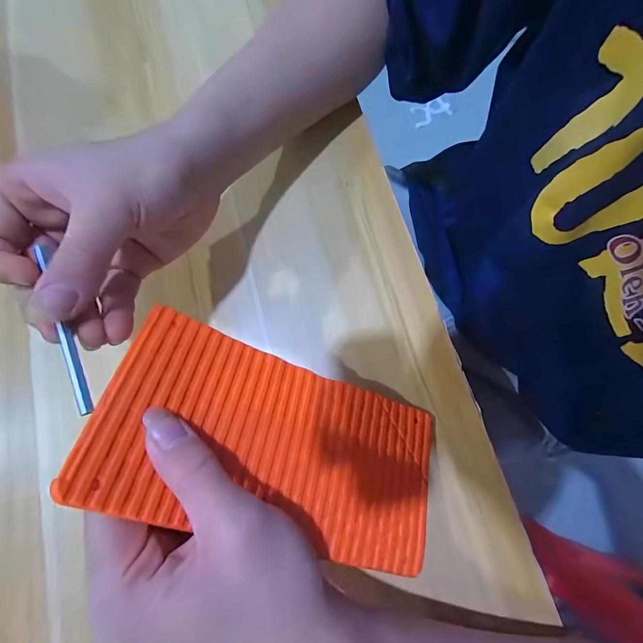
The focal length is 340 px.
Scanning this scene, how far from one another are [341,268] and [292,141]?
0.11 meters

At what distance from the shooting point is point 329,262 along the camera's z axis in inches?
11.19

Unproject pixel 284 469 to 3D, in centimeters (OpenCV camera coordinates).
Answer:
(-2.0, 8.1, 18.5)

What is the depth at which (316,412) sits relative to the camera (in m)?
0.21

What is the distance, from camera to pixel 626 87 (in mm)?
174

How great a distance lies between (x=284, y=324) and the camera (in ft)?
0.86

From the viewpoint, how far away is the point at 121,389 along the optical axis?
15.8 cm

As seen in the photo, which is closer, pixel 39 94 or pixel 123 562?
pixel 123 562

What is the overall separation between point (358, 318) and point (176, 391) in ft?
0.48

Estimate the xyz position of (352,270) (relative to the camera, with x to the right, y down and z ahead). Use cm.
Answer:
(2.6, -4.3, 28.3)

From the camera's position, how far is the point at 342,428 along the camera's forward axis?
213mm

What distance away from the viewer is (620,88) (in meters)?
0.18

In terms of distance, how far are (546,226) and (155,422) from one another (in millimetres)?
250

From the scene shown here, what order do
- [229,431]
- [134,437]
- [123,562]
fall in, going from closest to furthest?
[123,562] < [134,437] < [229,431]

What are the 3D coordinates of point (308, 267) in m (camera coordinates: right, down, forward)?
(-0.011, -0.045, 0.281)

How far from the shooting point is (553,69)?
7.71 inches

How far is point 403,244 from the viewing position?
0.28m

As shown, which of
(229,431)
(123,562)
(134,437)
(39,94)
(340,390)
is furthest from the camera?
(39,94)

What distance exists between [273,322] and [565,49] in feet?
0.79

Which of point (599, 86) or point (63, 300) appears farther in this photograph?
point (599, 86)

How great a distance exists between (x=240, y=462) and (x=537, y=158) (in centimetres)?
26.5

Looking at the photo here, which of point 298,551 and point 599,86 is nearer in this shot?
point 298,551

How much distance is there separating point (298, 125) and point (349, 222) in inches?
3.35
